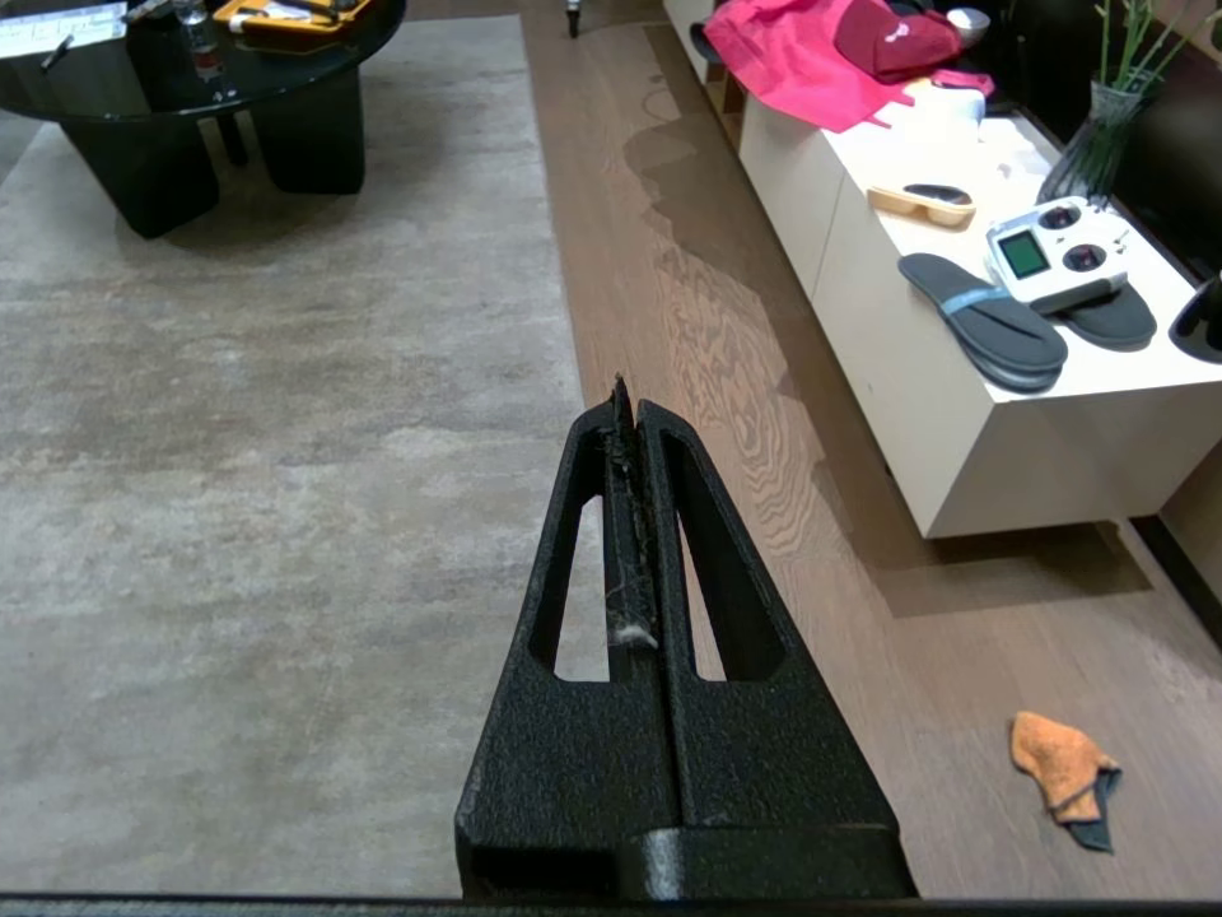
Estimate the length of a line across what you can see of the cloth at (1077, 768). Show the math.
True size ≈ 10.2 cm
Edges: (1045, 802), (1098, 746)
Size in pixels = √((1098 − 1045)² + (802 − 746)²) = 77 px
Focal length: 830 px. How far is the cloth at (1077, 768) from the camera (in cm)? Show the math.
Depth = focal length × true size ÷ size in pixels = 830 × 10.2 ÷ 77 = 109.9 cm
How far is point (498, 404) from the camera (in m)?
1.615
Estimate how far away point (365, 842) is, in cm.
109.3
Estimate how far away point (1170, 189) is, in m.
1.266
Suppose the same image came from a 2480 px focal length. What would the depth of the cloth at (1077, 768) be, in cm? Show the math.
Depth = focal length × true size ÷ size in pixels = 2480 × 10.2 ÷ 77 = 328.5 cm
